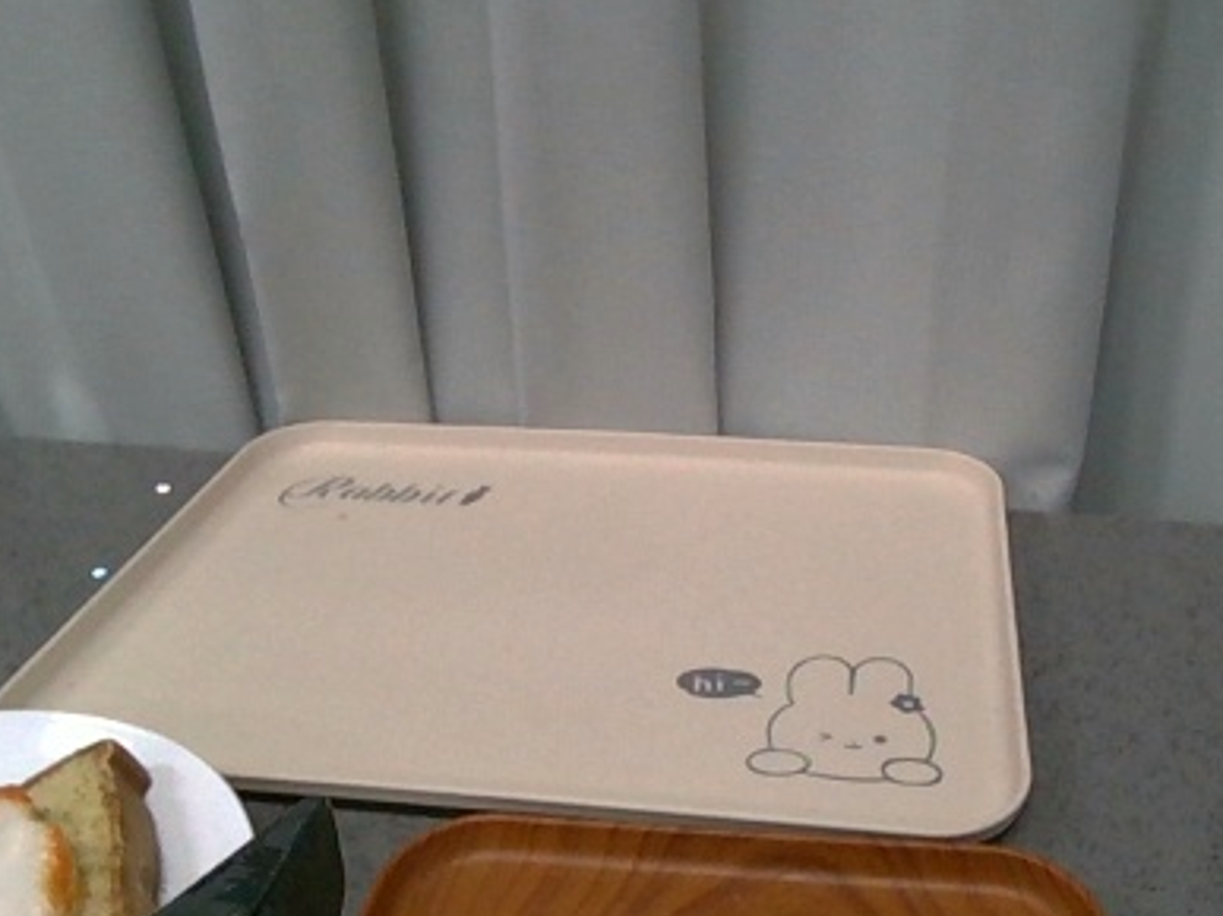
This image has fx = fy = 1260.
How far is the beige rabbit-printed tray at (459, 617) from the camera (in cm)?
51.5
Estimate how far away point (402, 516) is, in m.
0.587
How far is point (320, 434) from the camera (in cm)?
64.0
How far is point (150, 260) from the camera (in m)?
0.601
